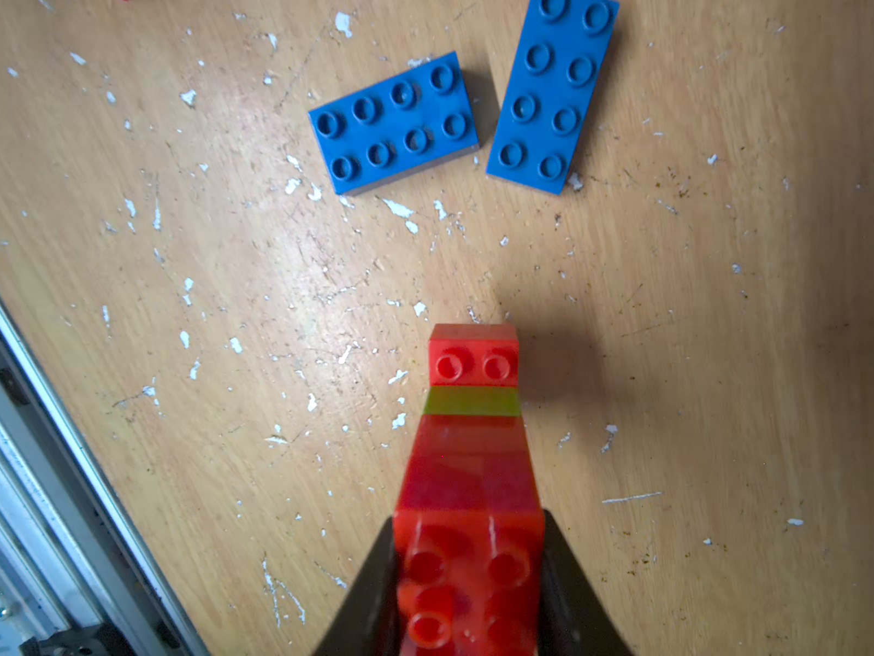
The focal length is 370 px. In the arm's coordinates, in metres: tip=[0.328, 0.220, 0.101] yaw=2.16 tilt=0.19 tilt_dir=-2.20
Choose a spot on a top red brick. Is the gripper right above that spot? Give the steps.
Top red brick: at (468, 545)
Going straight down, the gripper lands at: (457, 535)
Gap right in the picture ≈ 0.003 m
Gap up in the picture ≈ 0.016 m, ignoring height (the point only appears below the landing spot because of the viewpoint)
Picture right, in the arm's axes = (cos(yaw), sin(yaw)) = (cos(2.16), sin(2.16)) = (-0.556, 0.831)
Picture up, in the arm's axes = (-sin(yaw), cos(yaw)) = (-0.831, -0.556)
Move = gap right × picture right + gap up × picture up = 0.003 × (-0.556, 0.831) + 0.016 × (-0.831, -0.556) = (-0.015, -0.006) m
New position = tip + move = (0.328, 0.220) + (-0.015, -0.006) = (0.313, 0.214) m
Length of the move = √((-0.015)² + (-0.006)²) = 0.016 m
Lined up (within 0.02 m)? 0.016 < 0.02, so yes
